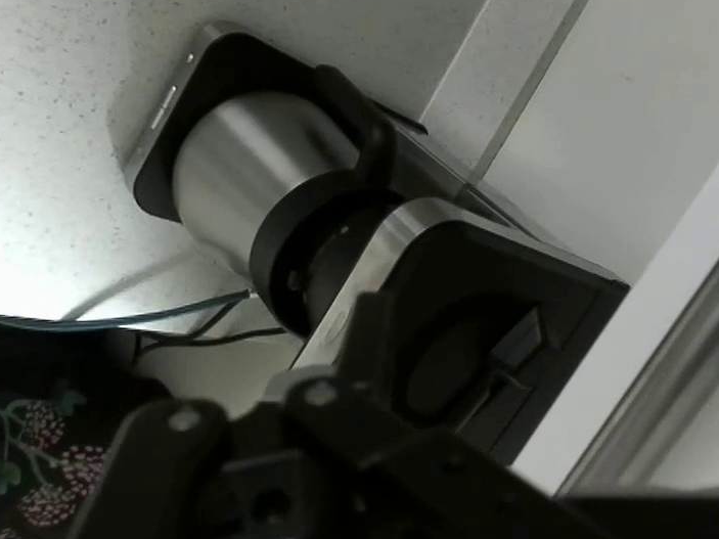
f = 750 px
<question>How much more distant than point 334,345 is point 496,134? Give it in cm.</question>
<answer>Something like 30.2 centimetres.</answer>
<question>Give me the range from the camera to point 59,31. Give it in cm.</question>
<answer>57.7 centimetres, roughly.</answer>
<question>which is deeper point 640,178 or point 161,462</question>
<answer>Point 640,178 is further away.</answer>
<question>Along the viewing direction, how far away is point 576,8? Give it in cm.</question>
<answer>68.8 centimetres, roughly.</answer>
